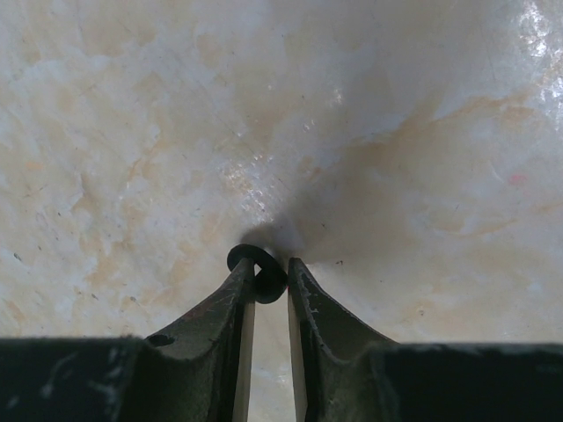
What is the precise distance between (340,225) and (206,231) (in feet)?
0.196

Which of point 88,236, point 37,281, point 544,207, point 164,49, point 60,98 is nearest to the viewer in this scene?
point 544,207

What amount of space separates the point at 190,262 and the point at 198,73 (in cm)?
8.6

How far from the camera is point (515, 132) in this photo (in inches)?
4.24

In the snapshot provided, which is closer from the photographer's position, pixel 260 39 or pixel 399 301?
pixel 260 39

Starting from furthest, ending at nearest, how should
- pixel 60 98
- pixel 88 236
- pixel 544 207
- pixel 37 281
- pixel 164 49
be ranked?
pixel 37 281
pixel 88 236
pixel 60 98
pixel 164 49
pixel 544 207

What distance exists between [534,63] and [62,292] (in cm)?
25.2

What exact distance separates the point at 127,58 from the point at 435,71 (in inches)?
4.24

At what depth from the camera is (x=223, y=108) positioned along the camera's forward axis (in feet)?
0.446

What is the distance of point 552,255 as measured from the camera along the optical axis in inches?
4.69

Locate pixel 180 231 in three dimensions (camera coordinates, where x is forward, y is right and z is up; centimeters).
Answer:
(17.0, -4.5, -0.9)

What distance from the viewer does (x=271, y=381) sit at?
19.6 cm

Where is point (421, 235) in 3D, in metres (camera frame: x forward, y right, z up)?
(0.131, 0.049, -0.008)

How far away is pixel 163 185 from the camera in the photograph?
0.162 m

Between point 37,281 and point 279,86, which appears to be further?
point 37,281

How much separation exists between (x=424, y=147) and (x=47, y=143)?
0.163m

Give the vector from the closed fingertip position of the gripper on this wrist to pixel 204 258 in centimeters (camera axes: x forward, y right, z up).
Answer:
(2.4, -3.1, 0.0)

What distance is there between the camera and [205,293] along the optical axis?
0.183 metres

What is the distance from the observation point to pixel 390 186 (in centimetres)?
12.8

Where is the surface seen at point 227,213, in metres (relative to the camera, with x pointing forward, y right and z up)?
(0.156, -0.022, -0.001)

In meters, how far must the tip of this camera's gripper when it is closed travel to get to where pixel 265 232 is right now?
0.014

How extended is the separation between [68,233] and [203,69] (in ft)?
0.410

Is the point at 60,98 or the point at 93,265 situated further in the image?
the point at 93,265

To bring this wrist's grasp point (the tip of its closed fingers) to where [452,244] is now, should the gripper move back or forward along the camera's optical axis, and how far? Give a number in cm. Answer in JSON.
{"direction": "back", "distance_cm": 2.0}

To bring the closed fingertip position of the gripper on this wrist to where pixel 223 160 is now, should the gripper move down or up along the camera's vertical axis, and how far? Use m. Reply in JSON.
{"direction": "up", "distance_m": 0.041}

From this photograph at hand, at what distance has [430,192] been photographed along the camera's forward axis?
0.124 meters

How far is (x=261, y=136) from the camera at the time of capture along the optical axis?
0.136 meters
